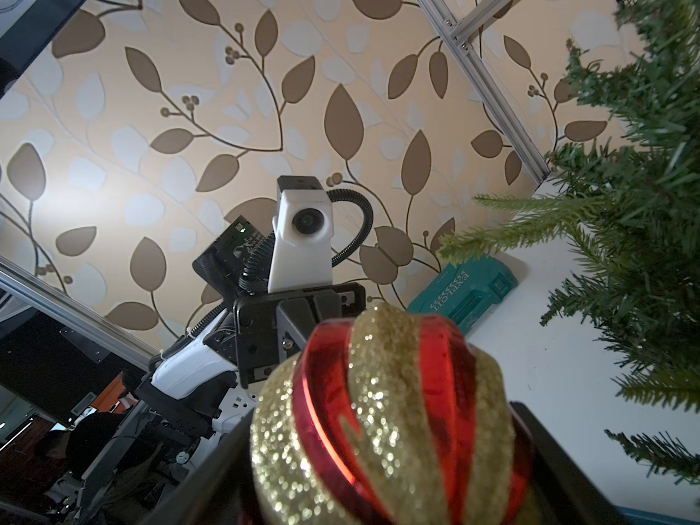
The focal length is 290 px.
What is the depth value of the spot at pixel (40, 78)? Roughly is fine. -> It's 64cm away.
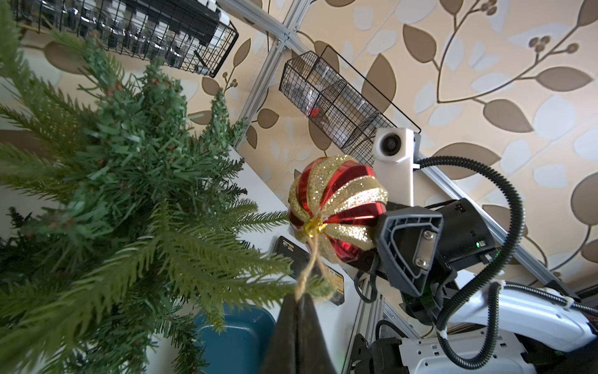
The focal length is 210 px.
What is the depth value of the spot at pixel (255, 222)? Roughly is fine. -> It's 24cm away.
